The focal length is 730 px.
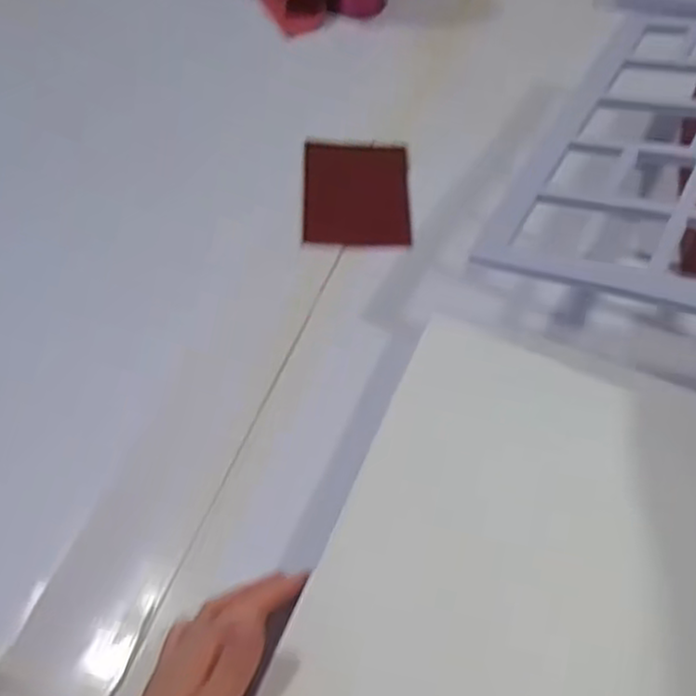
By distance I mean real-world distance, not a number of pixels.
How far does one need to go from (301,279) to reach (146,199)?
23.8 centimetres

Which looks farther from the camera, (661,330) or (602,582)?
(661,330)

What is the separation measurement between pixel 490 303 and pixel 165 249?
1.291 ft

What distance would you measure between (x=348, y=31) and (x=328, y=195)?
268 millimetres

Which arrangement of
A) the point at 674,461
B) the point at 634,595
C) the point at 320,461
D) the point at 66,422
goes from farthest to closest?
the point at 66,422 > the point at 320,461 > the point at 674,461 > the point at 634,595

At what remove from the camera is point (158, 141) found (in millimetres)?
818

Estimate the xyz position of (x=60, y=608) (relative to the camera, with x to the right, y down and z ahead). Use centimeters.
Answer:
(-17.7, 16.4, 47.5)

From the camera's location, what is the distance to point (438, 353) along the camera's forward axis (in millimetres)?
547

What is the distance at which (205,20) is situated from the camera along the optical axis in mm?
941

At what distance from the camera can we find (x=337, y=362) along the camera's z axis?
0.608m

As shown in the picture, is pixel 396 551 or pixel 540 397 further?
pixel 540 397

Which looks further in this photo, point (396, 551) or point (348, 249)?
point (348, 249)

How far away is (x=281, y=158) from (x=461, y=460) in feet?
1.590

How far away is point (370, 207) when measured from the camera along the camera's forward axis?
70.5 cm

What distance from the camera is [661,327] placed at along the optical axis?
592mm

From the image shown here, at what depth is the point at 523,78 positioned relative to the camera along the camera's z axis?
807 millimetres

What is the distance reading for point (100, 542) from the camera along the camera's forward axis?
1.644 feet

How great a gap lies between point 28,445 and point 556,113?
65.9 centimetres

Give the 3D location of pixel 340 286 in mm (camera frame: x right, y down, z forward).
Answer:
(-4, -53, 658)

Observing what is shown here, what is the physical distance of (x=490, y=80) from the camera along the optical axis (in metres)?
0.806

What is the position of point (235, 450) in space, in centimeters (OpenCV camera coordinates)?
(-8.3, 8.0, 56.9)

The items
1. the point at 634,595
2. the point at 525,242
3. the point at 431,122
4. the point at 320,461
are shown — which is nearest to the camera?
the point at 634,595

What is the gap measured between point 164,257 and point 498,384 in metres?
0.465
